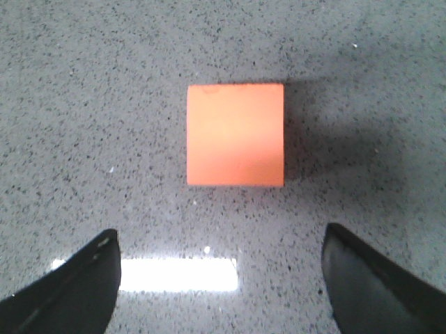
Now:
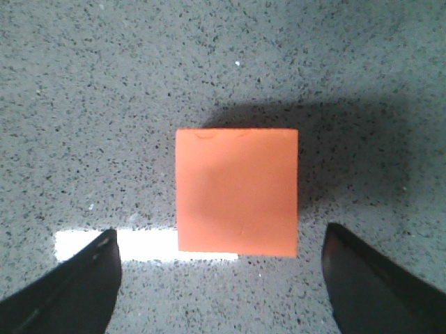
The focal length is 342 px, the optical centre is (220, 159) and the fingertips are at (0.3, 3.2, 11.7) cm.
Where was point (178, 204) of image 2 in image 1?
[188, 146]
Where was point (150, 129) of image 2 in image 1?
[163, 103]
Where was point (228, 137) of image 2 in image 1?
[229, 91]
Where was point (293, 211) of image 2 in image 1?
[280, 149]
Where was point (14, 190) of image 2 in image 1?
[46, 156]
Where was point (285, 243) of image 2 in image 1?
[274, 175]
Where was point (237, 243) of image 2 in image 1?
[235, 175]
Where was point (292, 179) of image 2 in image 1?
[279, 122]
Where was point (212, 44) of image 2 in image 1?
[215, 34]
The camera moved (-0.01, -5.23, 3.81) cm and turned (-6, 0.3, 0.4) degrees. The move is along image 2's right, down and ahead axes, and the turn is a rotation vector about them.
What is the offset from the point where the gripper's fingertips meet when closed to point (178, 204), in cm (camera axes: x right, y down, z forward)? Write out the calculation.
Match in image 1: (188, 146)
Lens distortion: small
With the camera's turn undone = (188, 146) rotated by (6, -0.3, -0.4) degrees = (186, 110)
Parallax in y = 110 - 204 = -94 px
Pixels from centre = 110 - 159 = -49 px
Depth = (focal length × move down - pixels from centre × move ahead) / parallax = (342 × (-5.23) - (-49) × 3.81) / (-94) = (-1788.66 - (-186.69)) / (-94) = -1601.97 / (-94) = 17.0 cm
Right of the camera = (x - centre x) × depth / focal length = (178 - 220) × 17.0 / 342 = -2.1 cm
Down from the camera = (y - centre y) × depth / focal length = (204 - 159) × 17.0 / 342 = 2.2 cm
Offset = (right, down, depth) - fingertips = (-2.1, 2.2, 17.0) - (0.3, 3.2, 11.7) = (-2.4, -1.0, 5.3) cm
Between the fingers? no
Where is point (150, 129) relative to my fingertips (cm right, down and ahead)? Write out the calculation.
Match in image 1: (163, 103)
Lens distortion: small
With the camera's turn undone = (163, 103) rotated by (6, -0.3, -0.4) degrees = (159, 66)
Parallax in y = 66 - 129 = -63 px
Pixels from centre = 66 - 159 = -93 px
Depth = (focal length × move down - pixels from centre × move ahead) / parallax = (342 × (-5.23) - (-93) × 3.81) / (-63) = (-1788.66 - (-354.33)) / (-63) = -1434.33 / (-63) = 22.8 cm
Right of the camera = (x - centre x) × depth / focal length = (150 - 220) × 22.8 / 342 = -4.7 cm
Down from the camera = (y - centre y) × depth / focal length = (129 - 159) × 22.8 / 342 = -2.0 cm
Offset = (right, down, depth) - fingertips = (-4.7, -2.0, 22.8) - (0.3, 3.2, 11.7) = (-5.0, -5.2, 11.1) cm
Between the fingers? no
